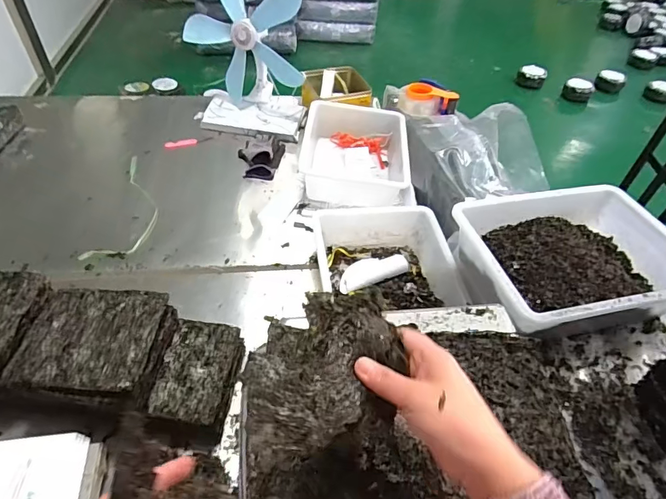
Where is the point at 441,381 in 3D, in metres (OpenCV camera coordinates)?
(0.081, 0.098, 0.326)

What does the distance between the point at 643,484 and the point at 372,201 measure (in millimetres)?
766

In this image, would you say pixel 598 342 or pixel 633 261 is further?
pixel 633 261

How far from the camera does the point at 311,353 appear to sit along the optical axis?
0.363 meters

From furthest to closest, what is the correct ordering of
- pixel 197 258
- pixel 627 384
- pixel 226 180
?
pixel 226 180 > pixel 197 258 > pixel 627 384

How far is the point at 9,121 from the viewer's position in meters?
1.284

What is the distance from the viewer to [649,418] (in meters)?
0.634

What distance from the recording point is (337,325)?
1.228 ft

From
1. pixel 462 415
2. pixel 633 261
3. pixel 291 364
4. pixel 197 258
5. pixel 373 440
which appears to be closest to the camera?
pixel 462 415

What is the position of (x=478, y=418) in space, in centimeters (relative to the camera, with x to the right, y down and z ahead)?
(10.4, 12.1, 31.3)

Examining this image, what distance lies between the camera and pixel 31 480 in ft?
2.037

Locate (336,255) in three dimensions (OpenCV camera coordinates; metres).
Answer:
(0.008, 0.013, 1.009)

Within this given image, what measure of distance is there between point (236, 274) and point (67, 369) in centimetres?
38.8

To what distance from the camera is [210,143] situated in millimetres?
1334

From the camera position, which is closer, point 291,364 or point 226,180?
point 291,364

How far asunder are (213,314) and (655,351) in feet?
2.589

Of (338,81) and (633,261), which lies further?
(338,81)

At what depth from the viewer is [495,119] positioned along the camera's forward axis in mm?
1354

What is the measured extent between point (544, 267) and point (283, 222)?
610 mm

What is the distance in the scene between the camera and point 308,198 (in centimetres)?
114.1

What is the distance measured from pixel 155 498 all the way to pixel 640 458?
0.637m

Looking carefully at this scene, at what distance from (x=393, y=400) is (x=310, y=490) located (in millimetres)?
146

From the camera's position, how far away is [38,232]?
42.34 inches
